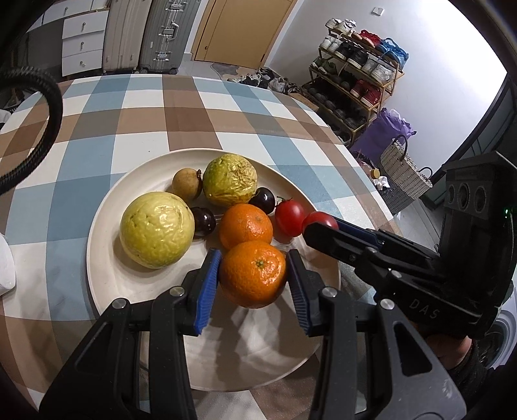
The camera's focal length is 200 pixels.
1. More than 0.9 inches wide: is that true of the orange at (x=252, y=270)? (Y/N)
Y
2. what is distance of the plate at (x=245, y=349) to the camera
Give it in inches. Leave out the unit.
4
3. What's the straight distance from the small brown fruit at (x=187, y=184) over to the orange at (x=252, y=270)? Give it in inches. Leave out the unit.
4
4. checking depth order, the orange at (x=252, y=270) or the small brown fruit at (x=187, y=184) nearer the camera?
orange
